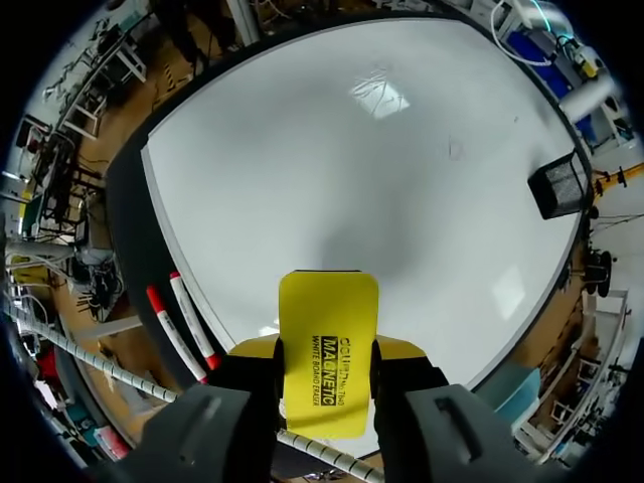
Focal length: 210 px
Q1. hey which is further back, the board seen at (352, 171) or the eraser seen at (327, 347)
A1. The board is farther.

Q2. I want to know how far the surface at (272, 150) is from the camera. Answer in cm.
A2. 21.1 cm.

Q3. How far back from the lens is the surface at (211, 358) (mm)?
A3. Close to 193 mm.

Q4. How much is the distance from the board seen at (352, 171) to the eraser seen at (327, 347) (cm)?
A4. Looks like 17.1 cm.

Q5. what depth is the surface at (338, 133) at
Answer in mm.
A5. It's roughly 211 mm from the lens.

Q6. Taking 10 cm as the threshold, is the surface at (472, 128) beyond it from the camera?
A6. yep

